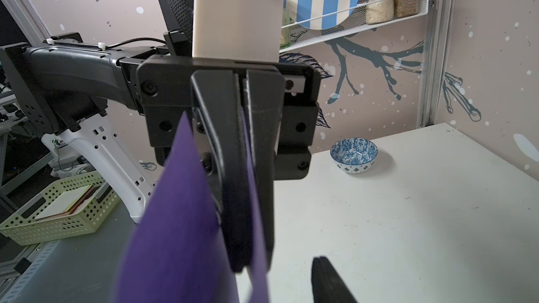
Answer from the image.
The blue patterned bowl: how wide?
about 4.6 inches
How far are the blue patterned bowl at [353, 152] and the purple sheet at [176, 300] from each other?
about 25.8 inches
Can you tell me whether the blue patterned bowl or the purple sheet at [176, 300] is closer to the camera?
the purple sheet
